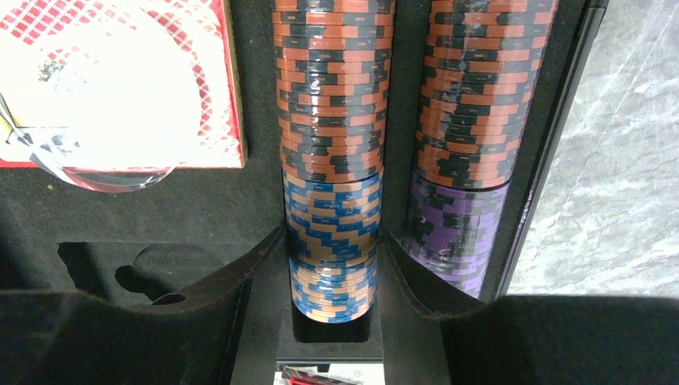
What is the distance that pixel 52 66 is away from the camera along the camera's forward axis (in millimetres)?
107

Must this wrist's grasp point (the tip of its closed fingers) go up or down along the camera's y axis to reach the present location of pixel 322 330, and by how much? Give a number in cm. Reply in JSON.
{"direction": "down", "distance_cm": 5.8}

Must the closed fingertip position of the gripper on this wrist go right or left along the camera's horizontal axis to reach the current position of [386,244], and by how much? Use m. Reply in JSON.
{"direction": "right", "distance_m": 0.020}

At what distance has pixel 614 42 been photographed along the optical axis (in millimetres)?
166

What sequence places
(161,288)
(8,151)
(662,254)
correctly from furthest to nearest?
(662,254)
(161,288)
(8,151)

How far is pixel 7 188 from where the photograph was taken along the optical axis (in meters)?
0.140

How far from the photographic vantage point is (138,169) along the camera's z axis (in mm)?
124

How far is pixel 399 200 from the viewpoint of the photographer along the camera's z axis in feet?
0.484

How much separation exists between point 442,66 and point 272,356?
106mm

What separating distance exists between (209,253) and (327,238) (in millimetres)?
80

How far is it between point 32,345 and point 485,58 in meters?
0.117

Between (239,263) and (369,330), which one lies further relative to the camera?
(369,330)

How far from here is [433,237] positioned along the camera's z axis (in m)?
0.141

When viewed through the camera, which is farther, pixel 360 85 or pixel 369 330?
pixel 369 330

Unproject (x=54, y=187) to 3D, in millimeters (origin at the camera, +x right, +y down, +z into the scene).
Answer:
(-119, -1, 140)

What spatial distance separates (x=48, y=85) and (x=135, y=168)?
3.5cm

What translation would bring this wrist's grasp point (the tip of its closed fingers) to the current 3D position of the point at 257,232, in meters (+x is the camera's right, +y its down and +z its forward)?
(-0.033, 0.000, 0.004)

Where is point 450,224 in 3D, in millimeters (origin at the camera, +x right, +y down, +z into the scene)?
(41, 13, 135)

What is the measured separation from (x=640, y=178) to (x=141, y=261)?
0.288 meters

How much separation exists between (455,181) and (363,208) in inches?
1.37

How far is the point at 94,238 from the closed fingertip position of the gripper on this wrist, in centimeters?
10.6

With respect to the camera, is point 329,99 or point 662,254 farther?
point 662,254

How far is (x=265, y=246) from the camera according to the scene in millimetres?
116

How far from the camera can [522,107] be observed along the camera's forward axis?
0.115 m

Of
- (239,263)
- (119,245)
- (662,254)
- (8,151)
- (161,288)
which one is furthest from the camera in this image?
(662,254)

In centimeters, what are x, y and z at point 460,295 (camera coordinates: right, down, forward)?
(2.5, 2.3, 7.7)

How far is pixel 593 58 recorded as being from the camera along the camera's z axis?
0.169m
